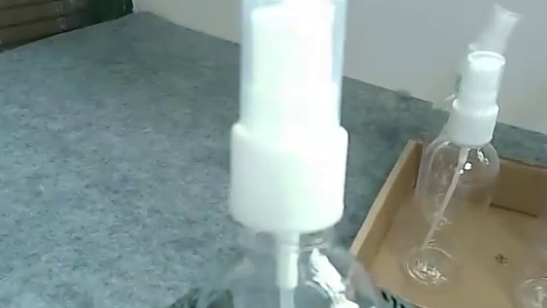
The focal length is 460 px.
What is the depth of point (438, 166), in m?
0.252
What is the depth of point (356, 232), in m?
0.329
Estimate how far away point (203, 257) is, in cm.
30.9
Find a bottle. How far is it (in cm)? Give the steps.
Position in the image: (460, 163)
Opposite edges: (422, 157), (496, 178)
Size in pixels = √((496 − 422)² + (178 − 157)²) = 77 px
Actual size ≈ 4.1 cm
Distance from the camera = focal length × actual size ÷ size in pixels = 460 × 4.1 ÷ 77 = 24.5 cm
